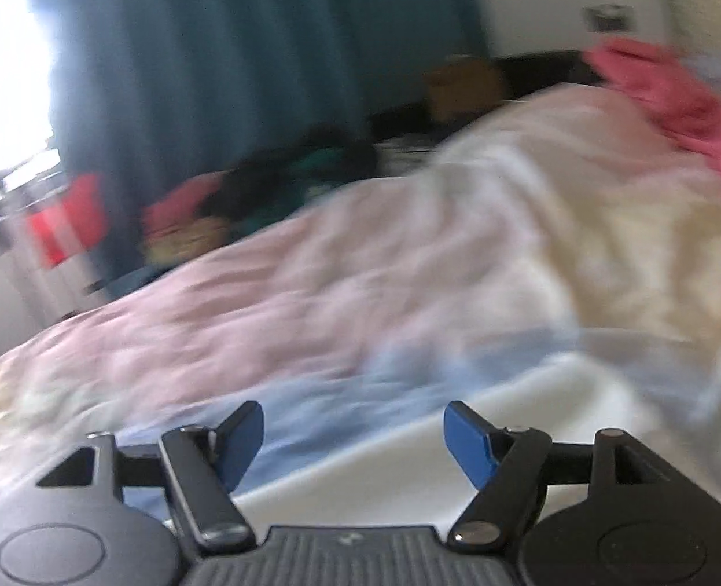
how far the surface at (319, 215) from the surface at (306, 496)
35.8 centimetres
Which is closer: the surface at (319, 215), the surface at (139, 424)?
the surface at (139, 424)
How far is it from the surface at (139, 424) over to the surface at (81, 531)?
32.1 centimetres
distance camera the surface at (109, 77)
123.2 centimetres
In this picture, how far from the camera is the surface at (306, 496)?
20.7 centimetres
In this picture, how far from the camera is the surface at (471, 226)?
41.5 centimetres
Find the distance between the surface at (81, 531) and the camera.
4.6 centimetres
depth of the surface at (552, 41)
133.7 centimetres
